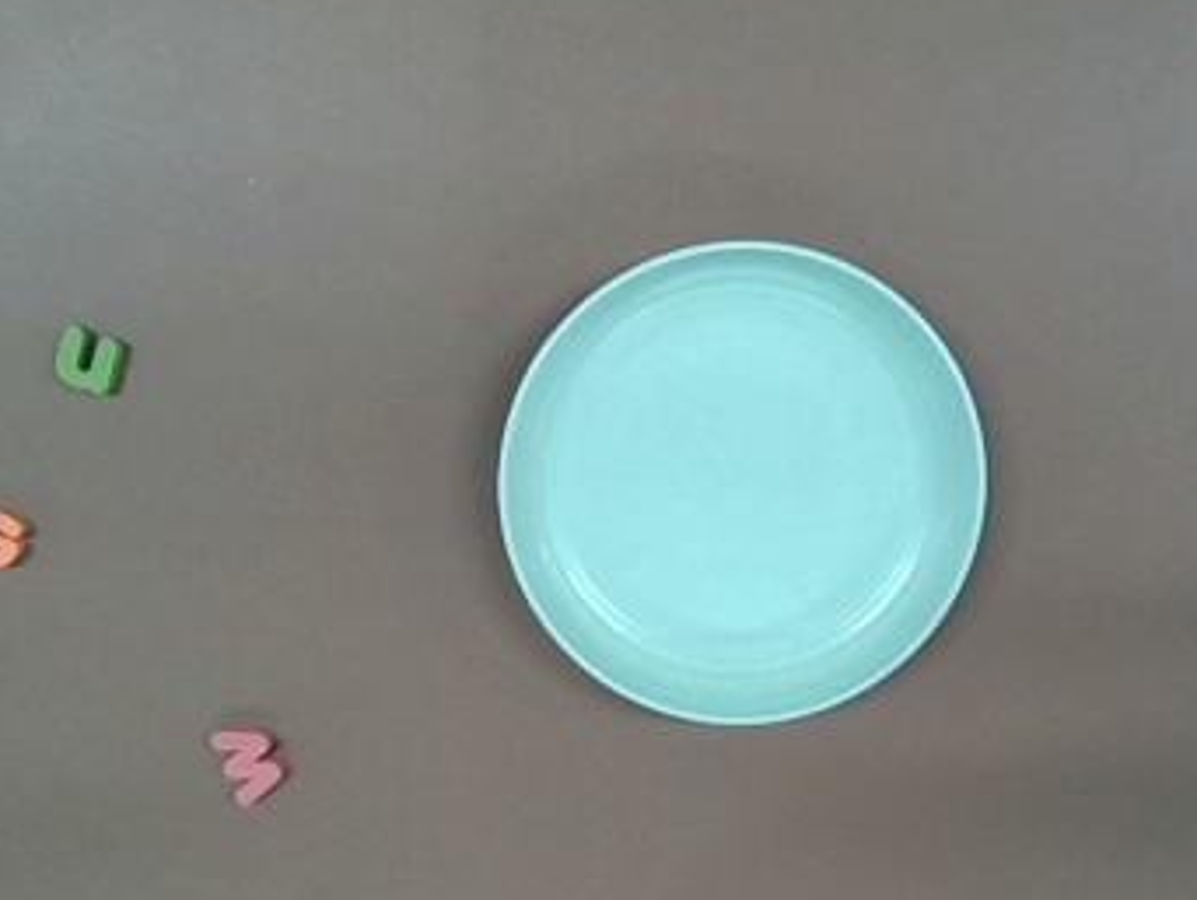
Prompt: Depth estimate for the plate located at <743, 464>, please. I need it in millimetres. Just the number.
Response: 570

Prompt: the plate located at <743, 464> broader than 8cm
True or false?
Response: true

